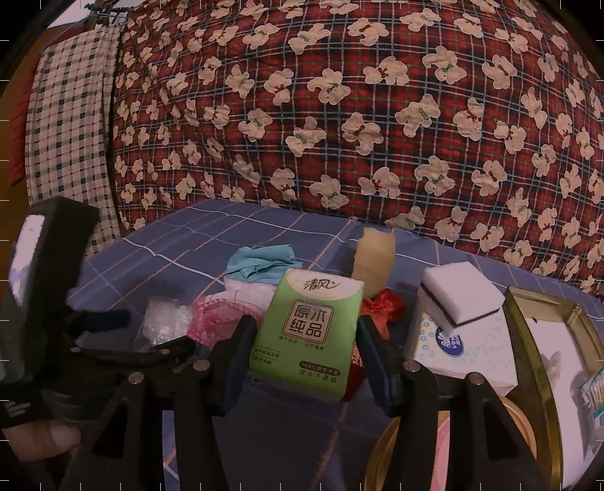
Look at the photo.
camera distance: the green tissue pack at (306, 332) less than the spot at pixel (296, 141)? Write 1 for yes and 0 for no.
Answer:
1
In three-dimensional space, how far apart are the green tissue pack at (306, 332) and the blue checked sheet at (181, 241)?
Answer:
approx. 0.315 m
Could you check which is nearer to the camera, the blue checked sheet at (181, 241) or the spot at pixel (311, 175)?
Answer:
the blue checked sheet at (181, 241)
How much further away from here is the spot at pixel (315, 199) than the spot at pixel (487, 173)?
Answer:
approx. 0.157 m
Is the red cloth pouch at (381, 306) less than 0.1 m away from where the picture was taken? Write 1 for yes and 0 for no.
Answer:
0
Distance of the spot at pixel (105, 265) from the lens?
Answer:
approx. 0.267 m
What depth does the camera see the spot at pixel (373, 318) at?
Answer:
approx. 0.175 m
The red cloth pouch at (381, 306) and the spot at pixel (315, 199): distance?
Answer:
approx. 0.296 m
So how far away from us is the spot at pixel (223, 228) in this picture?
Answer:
approx. 0.392 m
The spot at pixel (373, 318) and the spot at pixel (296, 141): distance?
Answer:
approx. 0.347 m
